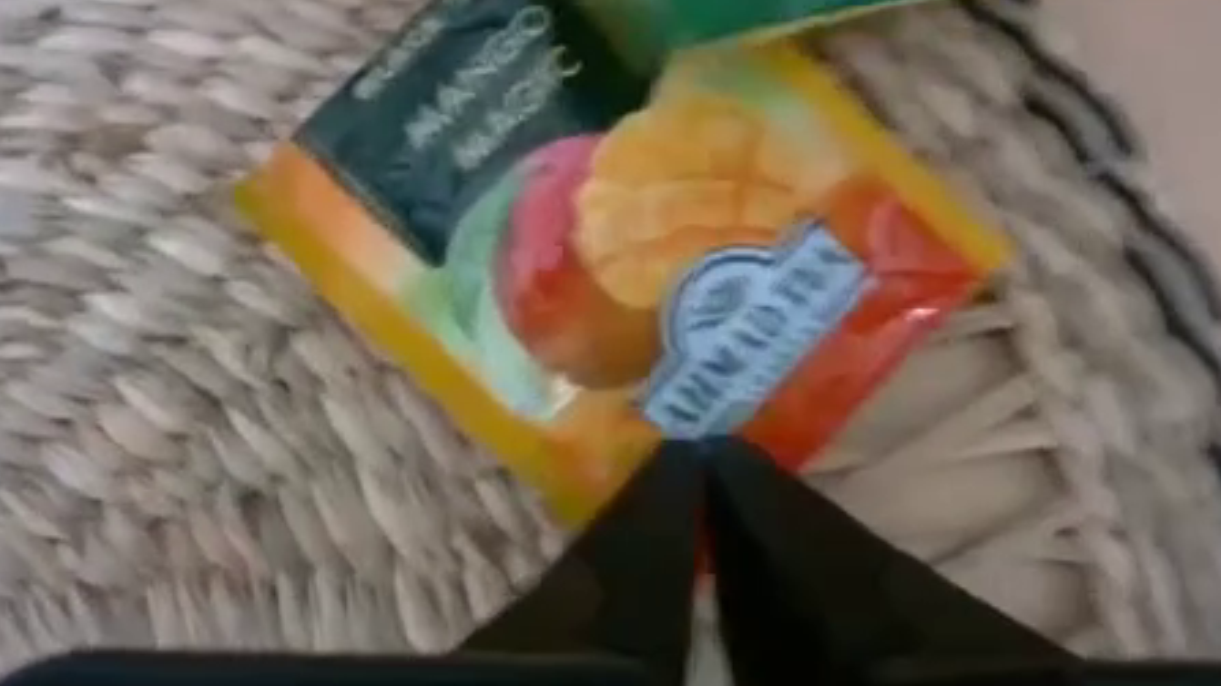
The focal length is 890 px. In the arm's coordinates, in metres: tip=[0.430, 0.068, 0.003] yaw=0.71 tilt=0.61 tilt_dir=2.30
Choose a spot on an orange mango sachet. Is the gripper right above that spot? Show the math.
Orange mango sachet: pixel (635, 280)
Where the gripper would land: (695, 490)
Error right in the picture ≈ -0.008 m
Error up in the picture ≈ 0.025 m
Picture right, in the arm's axes = (cos(yaw), sin(yaw)) = (cos(0.71), sin(0.71)) = (0.758, 0.652)
Picture up, in the arm's axes = (-sin(yaw), cos(yaw)) = (-0.652, 0.758)
Move = error right · picture right + error up · picture up = -0.008 · (0.758, 0.652) + 0.025 · (-0.652, 0.758) = (-0.022, 0.014) m
New position = tip + move = (0.430, 0.068) + (-0.022, 0.014) = (0.408, 0.082) m
Length of the move = √((-0.022)² + 0.014²) = 0.026 m
Lined up (within 0.02 m)? 0.026 ≥ 0.02, so no
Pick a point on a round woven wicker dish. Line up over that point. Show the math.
Round woven wicker dish: pixel (34, 351)
Where the gripper would land: (695, 490)
Error right in the picture ≈ -0.085 m
Error up in the picture ≈ 0.018 m
Picture right, in the arm's axes = (cos(yaw), sin(yaw)) = (cos(0.71), sin(0.71)) = (0.758, 0.652)
Picture up, in the arm's axes = (-sin(yaw), cos(yaw)) = (-0.652, 0.758)
Move = error right · picture right + error up · picture up = -0.085 · (0.758, 0.652) + 0.018 · (-0.652, 0.758) = (-0.076, -0.042) m
New position = tip + move = (0.430, 0.068) + (-0.076, -0.042) = (0.354, 0.026) m
Length of the move = √((-0.076)² + (-0.042)²) = 0.087 m
Lined up before the move (within 0.02 m)? 0.087 ≥ 0.02, so no
